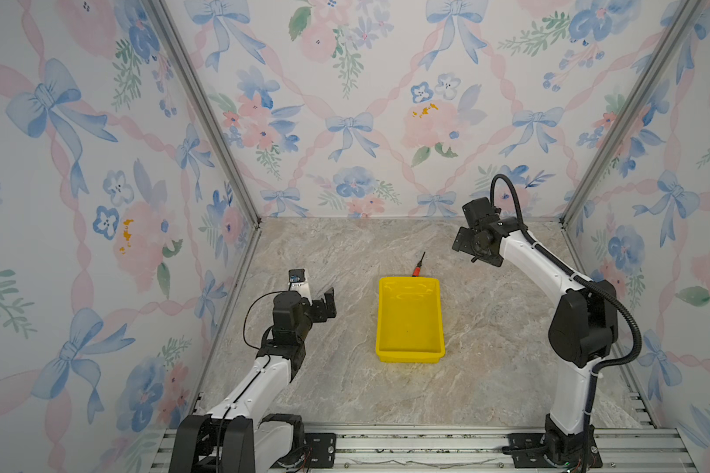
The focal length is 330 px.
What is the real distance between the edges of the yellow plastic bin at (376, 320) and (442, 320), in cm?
18.2
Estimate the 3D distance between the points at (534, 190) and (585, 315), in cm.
74.5
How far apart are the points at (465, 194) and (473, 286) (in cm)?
34.7
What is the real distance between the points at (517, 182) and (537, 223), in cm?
19.0
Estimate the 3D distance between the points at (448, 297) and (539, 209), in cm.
53.1
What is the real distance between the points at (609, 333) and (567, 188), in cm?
75.1
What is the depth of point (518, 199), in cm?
67.5
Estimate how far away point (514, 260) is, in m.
0.648
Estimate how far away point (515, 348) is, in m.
0.914
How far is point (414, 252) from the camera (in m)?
1.130
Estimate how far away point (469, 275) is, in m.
1.071
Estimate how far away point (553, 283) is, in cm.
56.0
